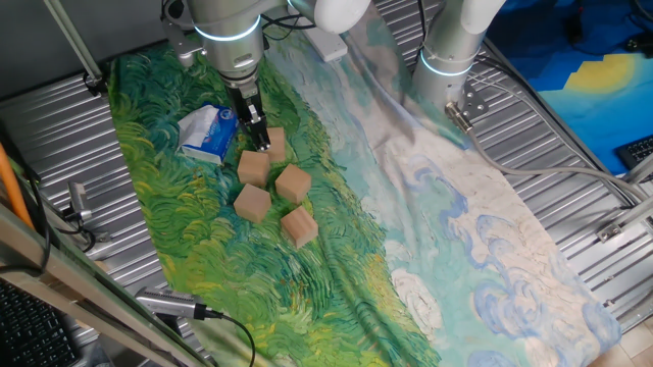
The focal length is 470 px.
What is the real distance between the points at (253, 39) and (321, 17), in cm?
13.1
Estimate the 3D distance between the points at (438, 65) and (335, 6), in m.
0.515
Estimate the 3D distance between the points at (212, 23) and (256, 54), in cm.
10.0
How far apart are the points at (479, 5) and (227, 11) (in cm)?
50.2
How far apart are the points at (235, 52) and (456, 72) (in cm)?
57.4
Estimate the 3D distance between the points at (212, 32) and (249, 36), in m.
0.055
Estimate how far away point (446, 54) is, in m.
1.029
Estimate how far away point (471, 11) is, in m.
0.901
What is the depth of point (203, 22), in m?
0.660
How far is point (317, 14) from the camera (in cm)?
63.0
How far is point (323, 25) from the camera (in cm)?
64.4
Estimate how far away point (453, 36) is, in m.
0.982
